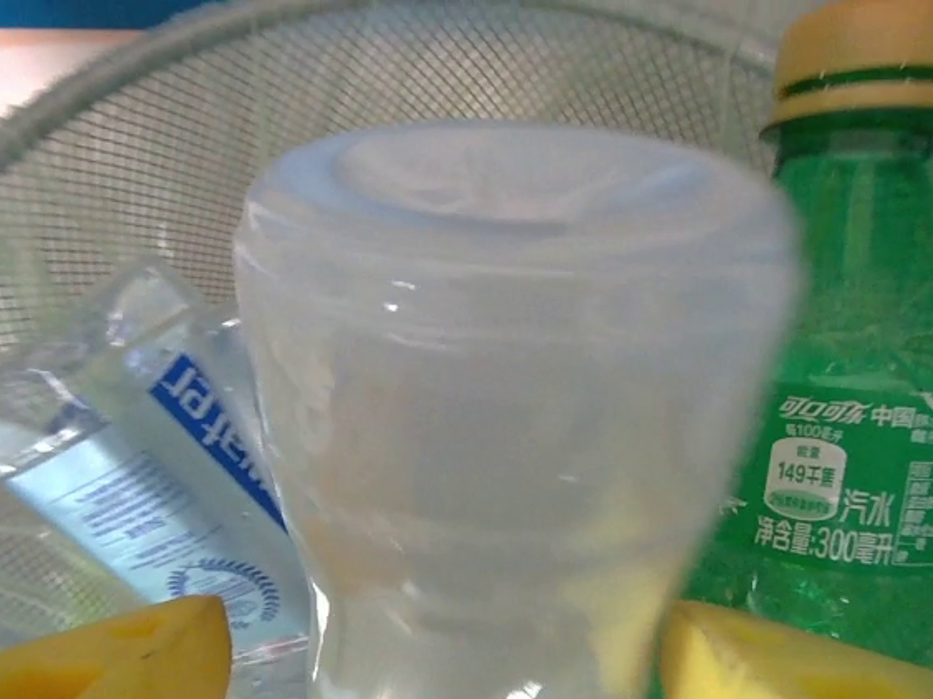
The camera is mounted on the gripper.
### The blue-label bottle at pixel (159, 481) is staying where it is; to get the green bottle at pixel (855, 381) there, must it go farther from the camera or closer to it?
farther

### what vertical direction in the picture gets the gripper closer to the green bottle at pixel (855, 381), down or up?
up

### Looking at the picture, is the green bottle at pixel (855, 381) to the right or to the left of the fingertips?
right

